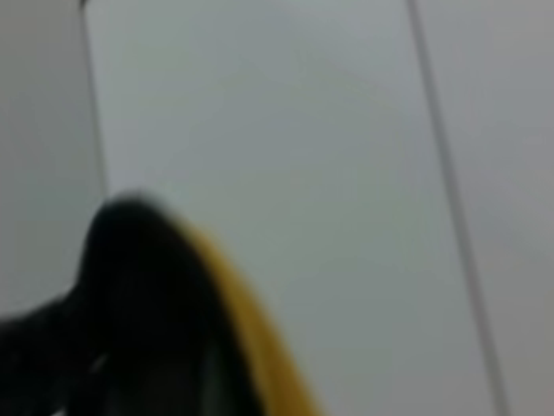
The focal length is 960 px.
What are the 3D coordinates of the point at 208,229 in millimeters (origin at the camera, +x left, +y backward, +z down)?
(59, -824, 18)

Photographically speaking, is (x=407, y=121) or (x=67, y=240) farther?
(x=67, y=240)

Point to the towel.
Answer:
[277,405]

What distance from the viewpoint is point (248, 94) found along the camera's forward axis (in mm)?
799

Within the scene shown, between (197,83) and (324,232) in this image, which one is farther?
(197,83)

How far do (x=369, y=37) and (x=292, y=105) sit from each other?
89 mm

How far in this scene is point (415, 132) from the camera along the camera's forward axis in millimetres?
661

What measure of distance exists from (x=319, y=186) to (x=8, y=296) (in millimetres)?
311

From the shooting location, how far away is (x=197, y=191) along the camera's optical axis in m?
0.85

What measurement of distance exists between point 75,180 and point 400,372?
1.343 ft

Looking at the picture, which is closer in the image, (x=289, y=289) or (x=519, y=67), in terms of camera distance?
(x=519, y=67)

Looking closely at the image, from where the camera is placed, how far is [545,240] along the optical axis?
0.58 meters

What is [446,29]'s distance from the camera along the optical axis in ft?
2.12

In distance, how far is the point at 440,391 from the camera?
2.071 feet

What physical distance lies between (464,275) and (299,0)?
0.867 ft

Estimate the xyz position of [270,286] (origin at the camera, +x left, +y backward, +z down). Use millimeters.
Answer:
(5, -765, 63)

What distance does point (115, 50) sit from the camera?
3.147 ft

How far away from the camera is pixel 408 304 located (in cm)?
65.5
